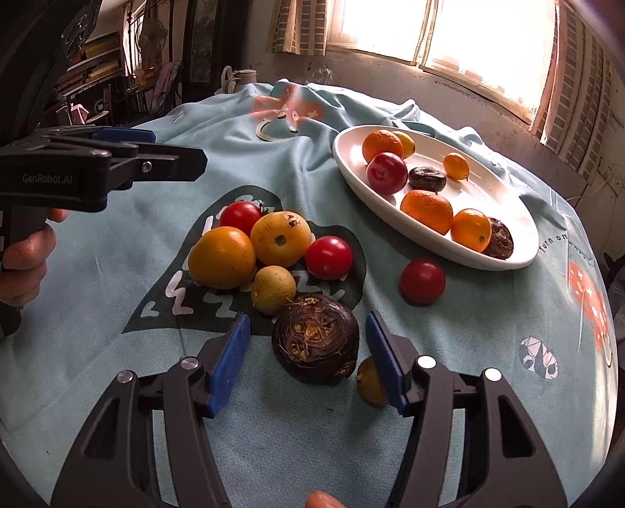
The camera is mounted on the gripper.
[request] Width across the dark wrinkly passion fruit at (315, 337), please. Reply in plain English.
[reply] 43 mm or so.
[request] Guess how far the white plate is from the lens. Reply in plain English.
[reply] About 260 mm.
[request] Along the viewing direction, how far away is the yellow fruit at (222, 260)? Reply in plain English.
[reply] It's about 127 mm away.
